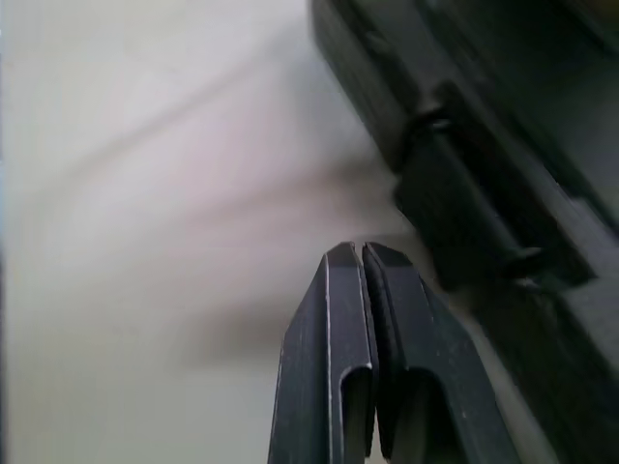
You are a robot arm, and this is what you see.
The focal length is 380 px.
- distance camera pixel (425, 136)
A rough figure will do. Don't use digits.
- Three inches.
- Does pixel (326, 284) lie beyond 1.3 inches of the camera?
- Yes.
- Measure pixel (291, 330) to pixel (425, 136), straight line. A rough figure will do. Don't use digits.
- Two inches.
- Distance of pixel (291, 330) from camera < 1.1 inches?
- No.
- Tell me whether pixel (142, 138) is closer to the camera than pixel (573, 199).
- No.
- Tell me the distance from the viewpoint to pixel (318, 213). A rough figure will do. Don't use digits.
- Five inches.
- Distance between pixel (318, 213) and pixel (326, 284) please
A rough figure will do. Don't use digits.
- Two inches.
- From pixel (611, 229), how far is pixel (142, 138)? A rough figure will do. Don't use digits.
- Five inches.
